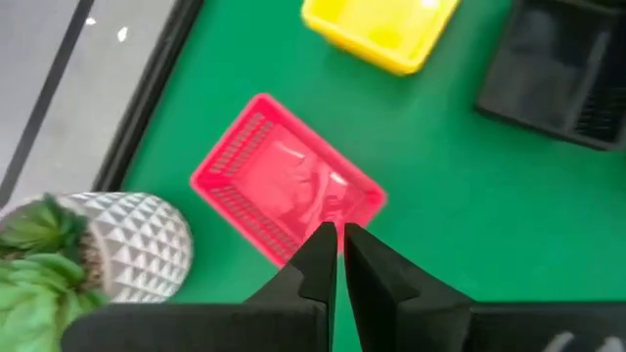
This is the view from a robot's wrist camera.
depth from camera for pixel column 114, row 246 about 247 millimetres
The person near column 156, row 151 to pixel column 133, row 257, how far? This image doesn't seem to have a person in it.
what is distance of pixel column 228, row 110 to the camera about 354 millimetres
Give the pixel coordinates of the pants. I'd need a view that shows the pants, and this one doesn't.
